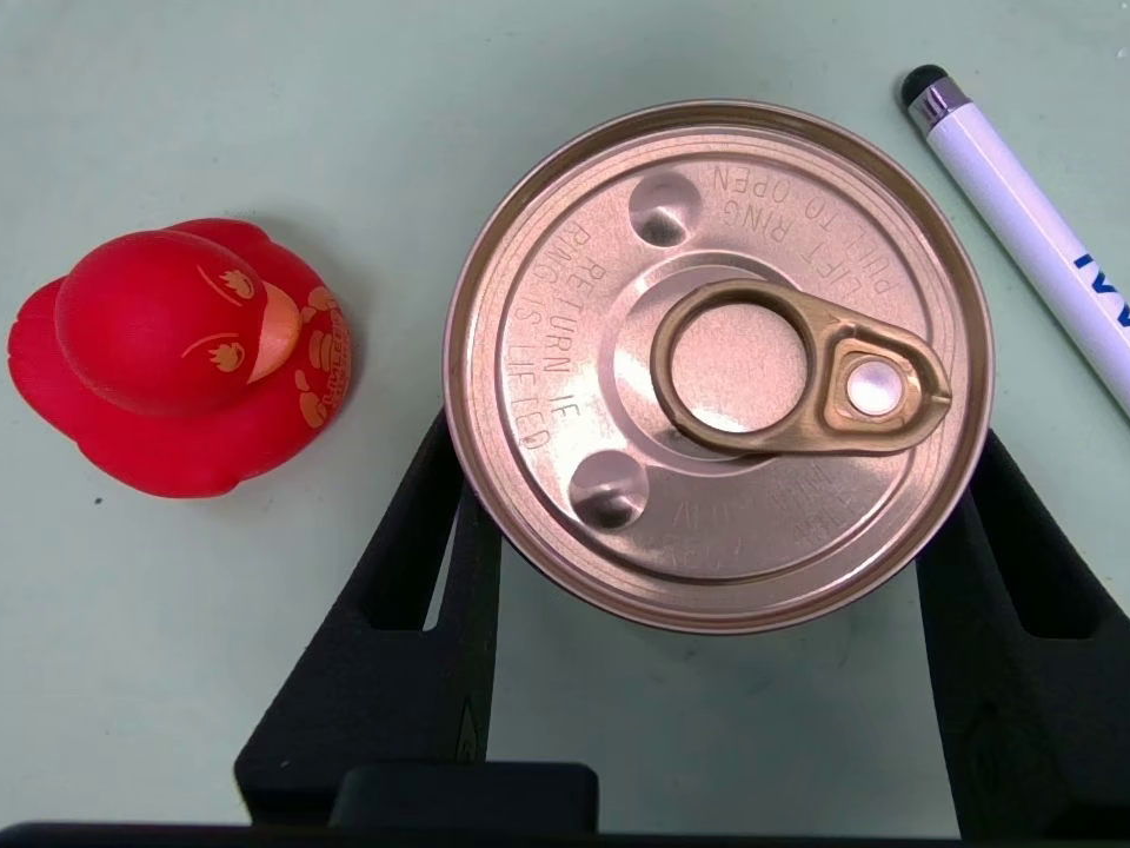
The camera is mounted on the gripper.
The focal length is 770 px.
What is the real-world size of the gold pull-tab lid at <873, 404> at its longest?
Answer:
It comes to about 3.5 cm.
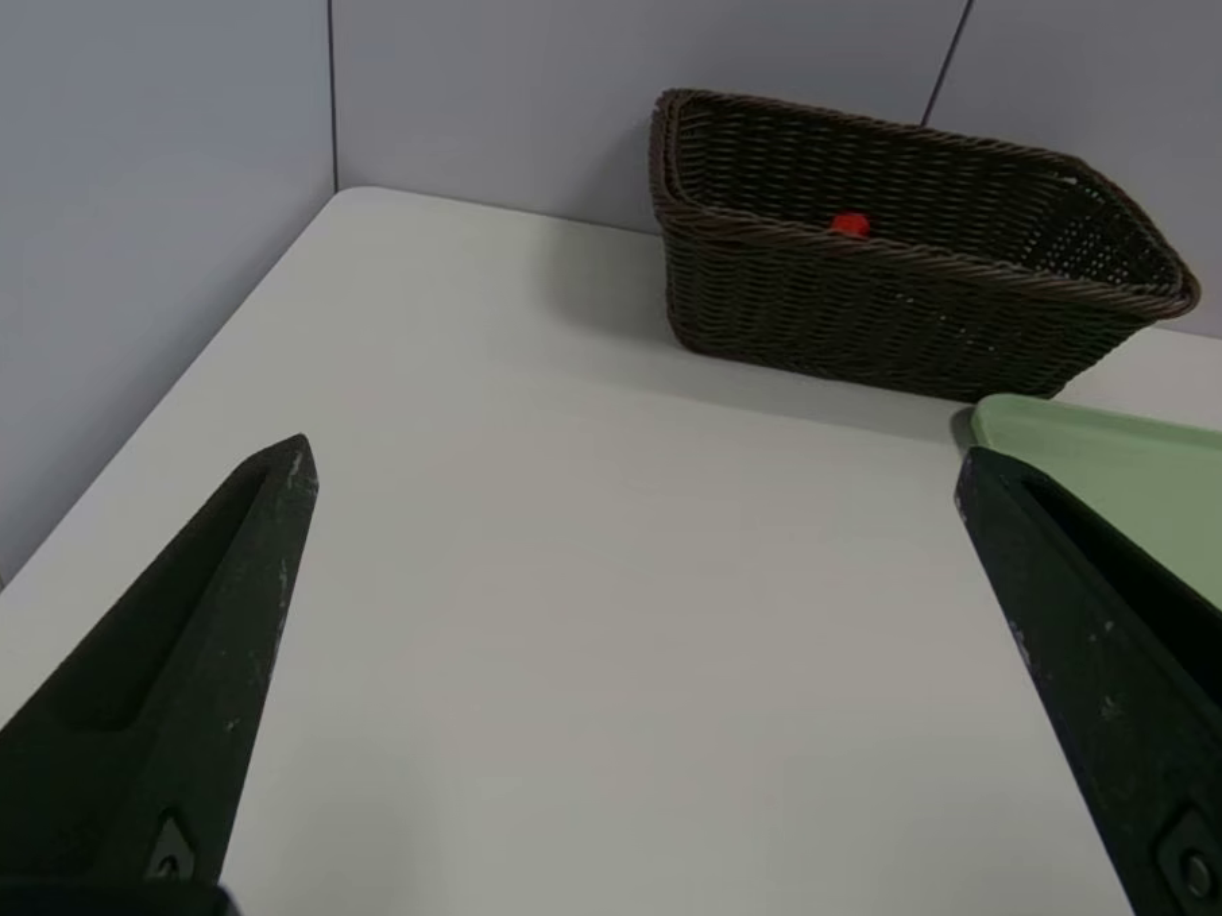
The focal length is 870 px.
What is the real-world size of the basket at <1014, 271> at its longest?
Answer:
It comes to about 27.1 cm.
